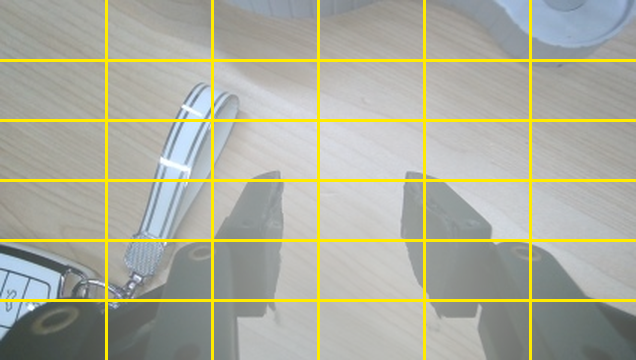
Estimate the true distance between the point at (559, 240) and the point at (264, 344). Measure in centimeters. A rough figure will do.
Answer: 14 cm.
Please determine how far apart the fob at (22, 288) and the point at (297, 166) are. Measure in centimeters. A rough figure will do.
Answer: 13 cm.
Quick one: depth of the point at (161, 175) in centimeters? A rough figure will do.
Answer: 14 cm.
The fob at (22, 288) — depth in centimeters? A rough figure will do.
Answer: 14 cm.
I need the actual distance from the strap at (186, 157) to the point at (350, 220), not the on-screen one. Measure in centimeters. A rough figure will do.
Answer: 8 cm.
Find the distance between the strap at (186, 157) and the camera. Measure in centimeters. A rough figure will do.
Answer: 14 cm.
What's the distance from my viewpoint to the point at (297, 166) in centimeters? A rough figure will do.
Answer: 15 cm.
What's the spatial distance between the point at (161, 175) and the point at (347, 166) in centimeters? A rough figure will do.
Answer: 8 cm.
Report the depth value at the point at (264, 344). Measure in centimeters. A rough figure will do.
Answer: 14 cm.
